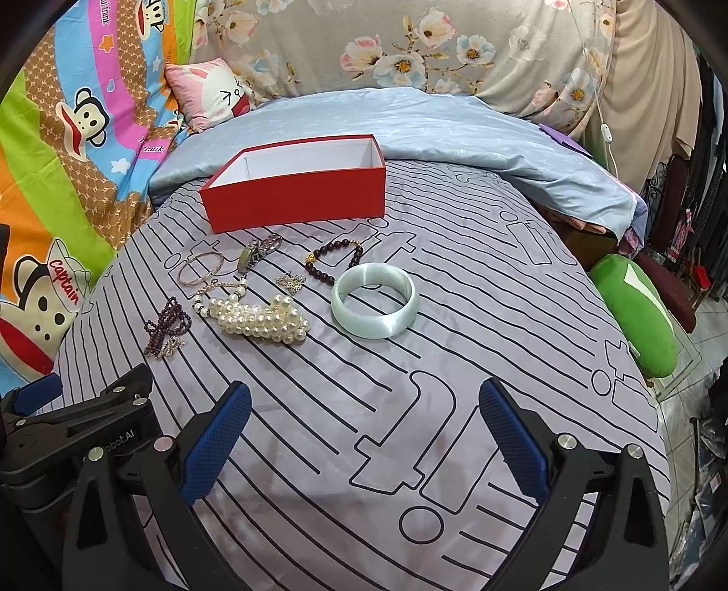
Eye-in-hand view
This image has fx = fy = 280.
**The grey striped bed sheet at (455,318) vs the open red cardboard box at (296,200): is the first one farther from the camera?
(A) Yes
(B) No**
B

